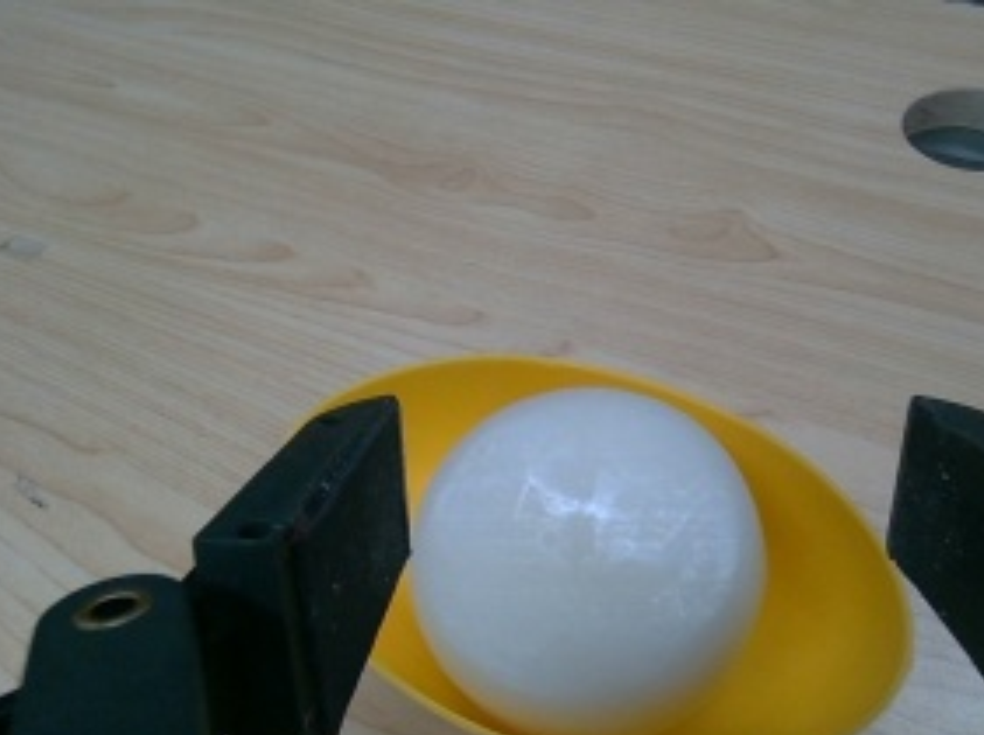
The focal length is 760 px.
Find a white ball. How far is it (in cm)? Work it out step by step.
Location: (586, 533)
Edge pixels: (481, 701), (691, 421)
Apparent size = sqrt((691 - 481)^2 + (701 - 421)^2) = 350 px
Actual size ≈ 6.3 cm
Distance from the camera = focal length * actual size / apparent size = 760 * 6.3 / 350 = 13.7 cm
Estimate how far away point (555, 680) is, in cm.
12.3
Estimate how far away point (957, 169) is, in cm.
27.1
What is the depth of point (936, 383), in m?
0.220
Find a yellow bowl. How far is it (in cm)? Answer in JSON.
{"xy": [814, 680], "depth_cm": 13.6}
